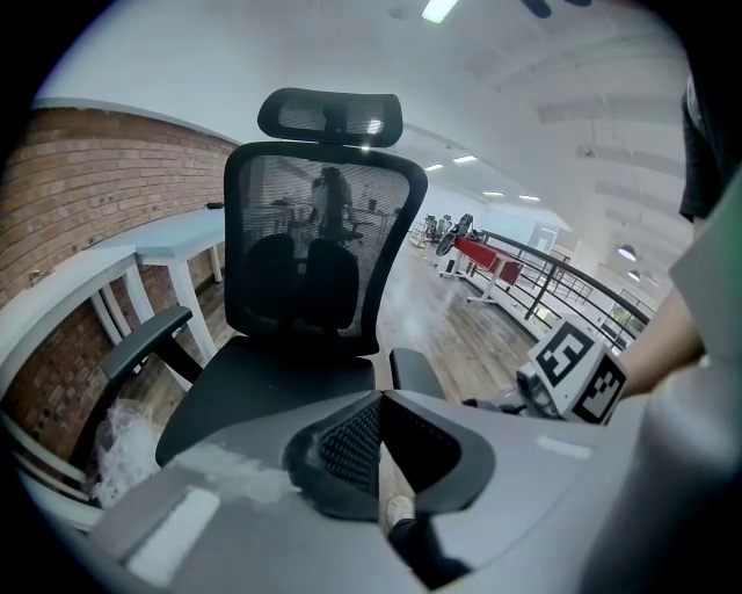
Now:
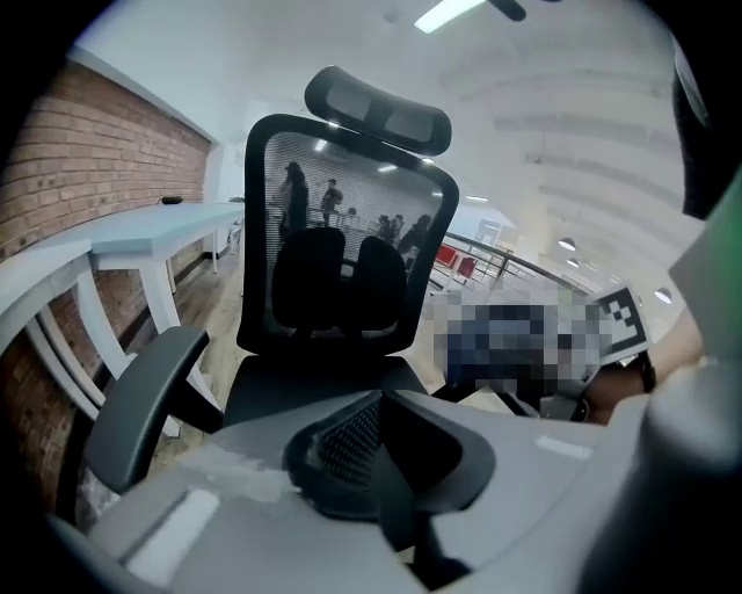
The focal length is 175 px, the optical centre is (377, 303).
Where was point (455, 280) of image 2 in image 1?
[496, 285]
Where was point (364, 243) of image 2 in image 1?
[311, 244]
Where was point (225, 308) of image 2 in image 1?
hidden
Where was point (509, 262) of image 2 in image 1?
[558, 270]
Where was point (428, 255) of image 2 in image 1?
[388, 254]
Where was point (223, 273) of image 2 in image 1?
hidden
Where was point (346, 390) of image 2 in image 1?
[296, 377]
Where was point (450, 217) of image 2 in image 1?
[417, 210]
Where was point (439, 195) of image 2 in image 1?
[407, 186]
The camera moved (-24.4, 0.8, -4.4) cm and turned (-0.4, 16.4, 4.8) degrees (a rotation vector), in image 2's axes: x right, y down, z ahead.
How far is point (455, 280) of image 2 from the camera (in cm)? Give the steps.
Same point in image 1: (496, 285)
Lens distortion: too large to triangulate
Depth ≈ 290.8 cm
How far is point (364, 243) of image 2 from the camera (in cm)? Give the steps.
Same point in image 1: (311, 244)
Lens distortion: small
Corrected for the turn = (311, 244) rotated by (0.4, -16.4, -4.8) degrees = (238, 241)
Shift in x = 238 - 364 = -126 px
Pixels from centre = 238 - 377 = -139 px
Depth = (focal length × move right - pixels from centre × move ahead) / shift = (175 × (-24.4) - (-139) × (-4.4)) / (-126) = (-4270 - 611.6) / (-126) = -4881.6 / (-126) = 38.7 cm
